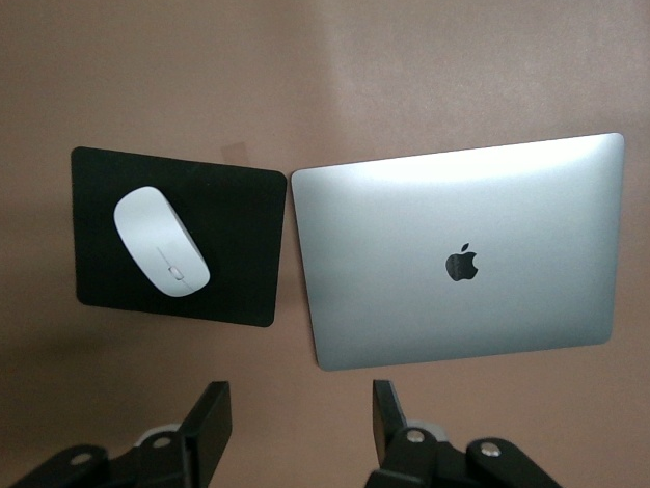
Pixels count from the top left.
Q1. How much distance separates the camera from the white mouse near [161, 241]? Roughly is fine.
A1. I'd say 374 mm.

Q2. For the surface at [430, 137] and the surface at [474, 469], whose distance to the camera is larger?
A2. The surface at [430, 137] is deeper.

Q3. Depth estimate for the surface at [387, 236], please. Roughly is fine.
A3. Its depth is about 384 mm.

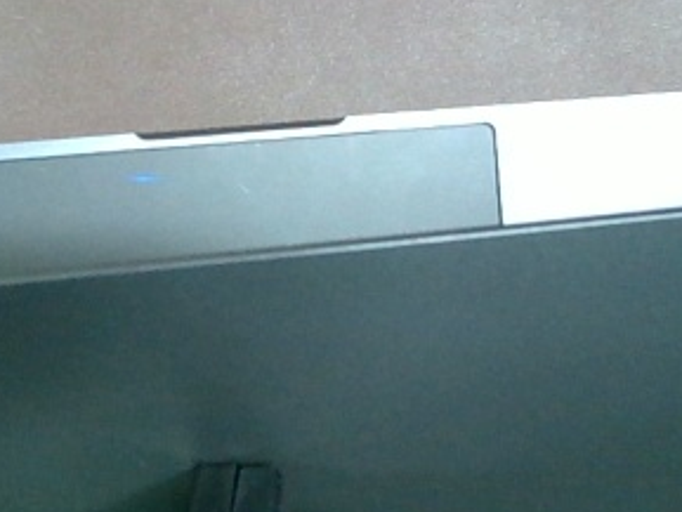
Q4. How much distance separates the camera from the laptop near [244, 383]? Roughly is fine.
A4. I'd say 155 mm.

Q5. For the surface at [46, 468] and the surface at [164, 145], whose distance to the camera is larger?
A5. The surface at [164, 145] is deeper.

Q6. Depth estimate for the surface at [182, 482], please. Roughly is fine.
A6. Its depth is about 161 mm.

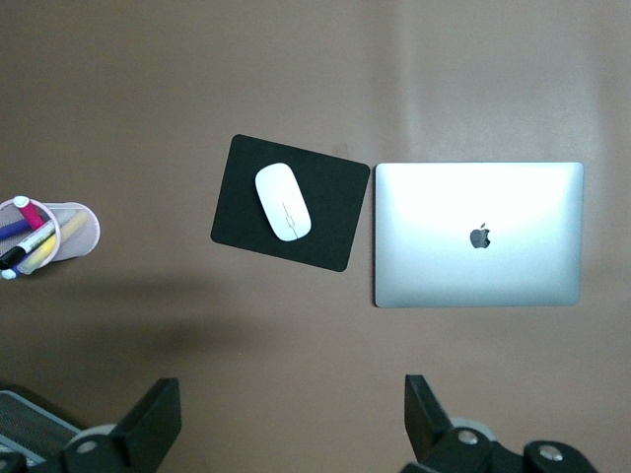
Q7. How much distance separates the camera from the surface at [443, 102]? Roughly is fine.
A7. I'd say 546 mm.

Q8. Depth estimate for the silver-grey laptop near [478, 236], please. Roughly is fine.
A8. Its depth is about 552 mm.

